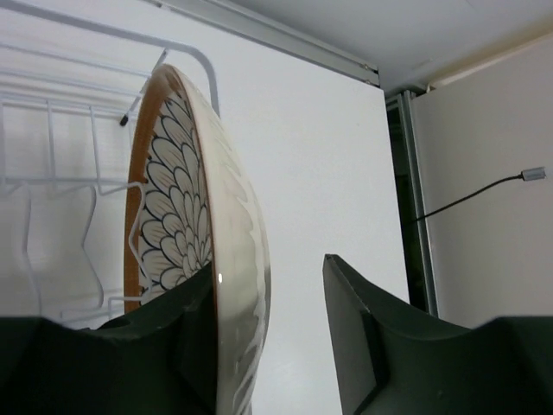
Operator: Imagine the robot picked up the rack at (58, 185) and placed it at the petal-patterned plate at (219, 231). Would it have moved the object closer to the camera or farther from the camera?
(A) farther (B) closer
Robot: B
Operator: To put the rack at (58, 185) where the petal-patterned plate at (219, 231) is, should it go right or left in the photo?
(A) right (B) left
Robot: A
